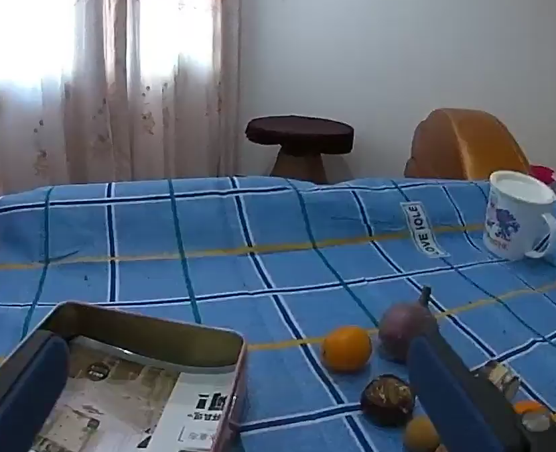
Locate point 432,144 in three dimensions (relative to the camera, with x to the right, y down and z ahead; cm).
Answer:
(70.1, -36.0, 173.1)

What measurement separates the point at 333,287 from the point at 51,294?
286 mm

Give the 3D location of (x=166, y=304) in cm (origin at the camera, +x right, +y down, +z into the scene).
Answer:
(-10.3, 7.3, 36.7)

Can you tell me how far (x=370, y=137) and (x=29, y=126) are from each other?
2.012m

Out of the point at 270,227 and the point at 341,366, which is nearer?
the point at 341,366

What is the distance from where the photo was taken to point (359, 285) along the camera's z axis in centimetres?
42.1

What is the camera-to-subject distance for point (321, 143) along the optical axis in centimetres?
213.6

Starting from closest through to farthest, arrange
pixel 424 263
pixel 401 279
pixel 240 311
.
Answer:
pixel 240 311 → pixel 401 279 → pixel 424 263

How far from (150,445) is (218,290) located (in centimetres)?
19.0

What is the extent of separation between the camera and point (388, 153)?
8.331ft

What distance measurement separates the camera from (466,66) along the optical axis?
2227 millimetres

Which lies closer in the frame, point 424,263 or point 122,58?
point 424,263

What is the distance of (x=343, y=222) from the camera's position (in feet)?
1.656

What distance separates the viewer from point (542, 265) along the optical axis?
477 millimetres

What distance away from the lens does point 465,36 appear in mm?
2158

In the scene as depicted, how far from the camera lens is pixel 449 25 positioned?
2.159m

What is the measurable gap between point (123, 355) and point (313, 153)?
6.534 ft

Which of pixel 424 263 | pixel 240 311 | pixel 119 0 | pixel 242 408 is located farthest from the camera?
pixel 119 0

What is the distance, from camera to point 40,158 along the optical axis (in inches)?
44.78

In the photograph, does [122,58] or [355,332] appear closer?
[355,332]

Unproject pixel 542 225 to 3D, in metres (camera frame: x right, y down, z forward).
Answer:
(0.350, 0.001, 0.459)

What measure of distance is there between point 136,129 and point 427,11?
1.858 metres

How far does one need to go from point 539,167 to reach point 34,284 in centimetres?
235.5
